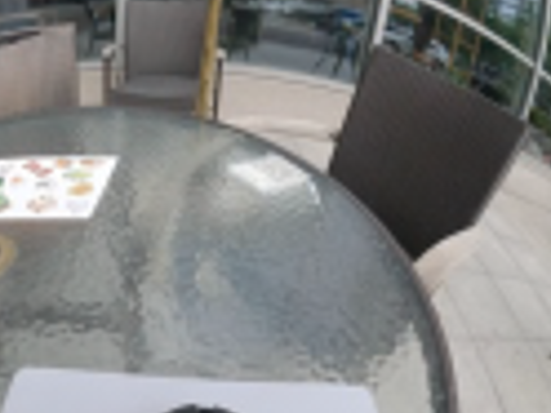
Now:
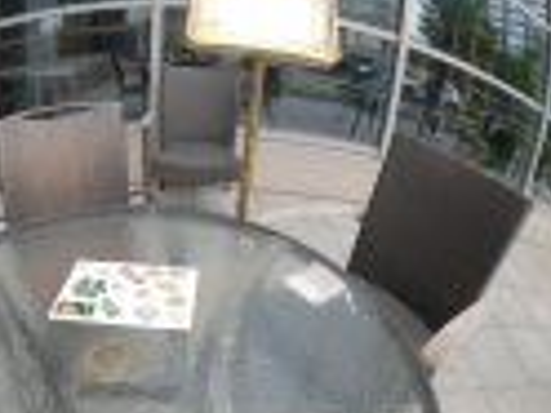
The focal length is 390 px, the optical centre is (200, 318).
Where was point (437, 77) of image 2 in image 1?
[423, 28]
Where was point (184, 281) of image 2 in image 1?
[97, 170]
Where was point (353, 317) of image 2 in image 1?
[321, 216]
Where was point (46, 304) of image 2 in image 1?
out of view
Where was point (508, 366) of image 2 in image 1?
[498, 316]
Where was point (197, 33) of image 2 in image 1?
out of view
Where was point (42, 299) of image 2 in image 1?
out of view
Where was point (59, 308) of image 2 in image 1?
out of view
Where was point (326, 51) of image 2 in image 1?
out of view
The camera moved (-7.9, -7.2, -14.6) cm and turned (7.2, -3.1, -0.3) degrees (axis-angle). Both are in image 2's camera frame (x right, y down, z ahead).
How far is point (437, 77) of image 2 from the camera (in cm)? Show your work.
Same point in image 1: (423, 28)
Lens distortion: too large to triangulate
Estimated depth ≈ 227.1 cm
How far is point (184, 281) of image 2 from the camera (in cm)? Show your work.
Same point in image 1: (97, 170)
Lens distortion: too large to triangulate
Estimated depth ≈ 64.2 cm
